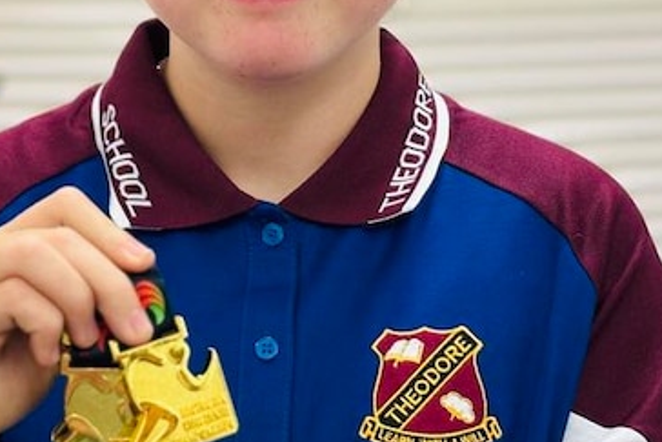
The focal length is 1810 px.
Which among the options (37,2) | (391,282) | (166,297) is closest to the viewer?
(166,297)

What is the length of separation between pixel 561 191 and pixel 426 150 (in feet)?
0.26

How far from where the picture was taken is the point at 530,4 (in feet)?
10.5

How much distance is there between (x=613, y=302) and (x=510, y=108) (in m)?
2.26

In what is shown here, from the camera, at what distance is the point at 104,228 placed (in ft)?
2.77

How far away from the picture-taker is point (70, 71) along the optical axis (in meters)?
3.13

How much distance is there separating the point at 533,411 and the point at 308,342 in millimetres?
129

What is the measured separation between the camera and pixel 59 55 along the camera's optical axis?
3117mm

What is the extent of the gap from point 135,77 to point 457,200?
0.65ft

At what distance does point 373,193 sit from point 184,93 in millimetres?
130

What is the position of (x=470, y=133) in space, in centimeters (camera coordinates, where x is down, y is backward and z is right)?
(-5, -107, 8)

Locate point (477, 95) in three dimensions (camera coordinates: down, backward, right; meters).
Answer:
(-0.22, -3.24, 0.26)

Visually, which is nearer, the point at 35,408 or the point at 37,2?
the point at 35,408

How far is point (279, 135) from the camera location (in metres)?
1.04

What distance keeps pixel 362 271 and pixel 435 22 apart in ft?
7.34

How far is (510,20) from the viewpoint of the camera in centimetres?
322

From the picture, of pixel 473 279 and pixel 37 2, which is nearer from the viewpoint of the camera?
pixel 473 279

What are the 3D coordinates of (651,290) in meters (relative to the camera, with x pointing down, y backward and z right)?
(0.04, -1.02, 0.18)

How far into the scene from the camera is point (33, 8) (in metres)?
3.11

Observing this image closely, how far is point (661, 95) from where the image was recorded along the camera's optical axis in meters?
3.27

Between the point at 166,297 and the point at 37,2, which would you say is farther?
the point at 37,2

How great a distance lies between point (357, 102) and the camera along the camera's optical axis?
1.06 m

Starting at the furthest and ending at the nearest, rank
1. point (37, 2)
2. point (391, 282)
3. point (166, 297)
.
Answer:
point (37, 2) > point (391, 282) > point (166, 297)
